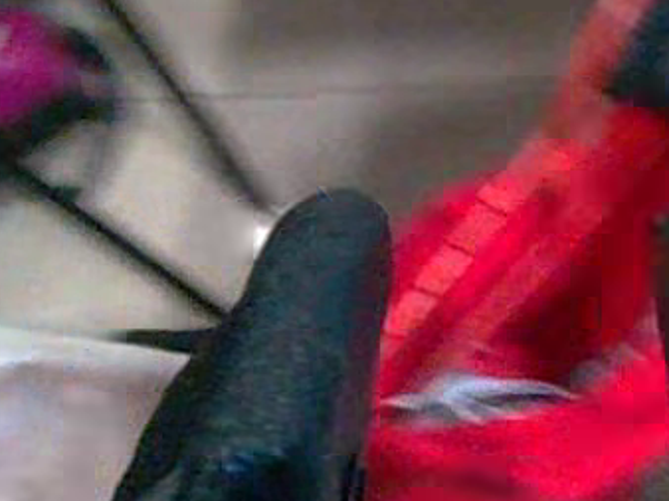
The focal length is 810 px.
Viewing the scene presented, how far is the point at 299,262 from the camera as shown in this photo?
0.078 metres

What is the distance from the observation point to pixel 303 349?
0.067m

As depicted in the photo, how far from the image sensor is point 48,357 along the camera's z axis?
39.9cm

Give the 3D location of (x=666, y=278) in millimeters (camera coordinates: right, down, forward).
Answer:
(38, 3, 87)

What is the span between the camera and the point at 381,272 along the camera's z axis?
8.8 centimetres

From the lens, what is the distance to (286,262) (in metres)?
0.079

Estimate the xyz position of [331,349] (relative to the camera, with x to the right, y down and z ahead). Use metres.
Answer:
(0.000, 0.008, 0.068)

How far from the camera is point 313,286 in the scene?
7.4cm

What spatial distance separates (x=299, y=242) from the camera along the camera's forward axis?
0.082m

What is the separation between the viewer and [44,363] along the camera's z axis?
396mm

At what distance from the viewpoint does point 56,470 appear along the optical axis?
42.6cm

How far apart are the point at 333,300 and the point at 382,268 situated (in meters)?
0.017

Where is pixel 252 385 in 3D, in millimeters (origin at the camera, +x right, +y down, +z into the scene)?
(-6, 10, 65)
